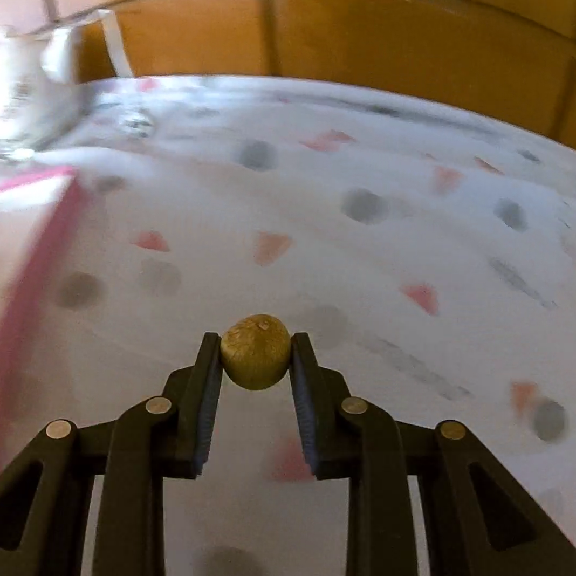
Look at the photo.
In an unaltered print of this photo, which half, left or right, should you tell a friend to check for the part of the tray at column 14, row 307? -> Left
If the left half of the photo were blacked out, could you still see the part of the tray at column 14, row 307? -> No
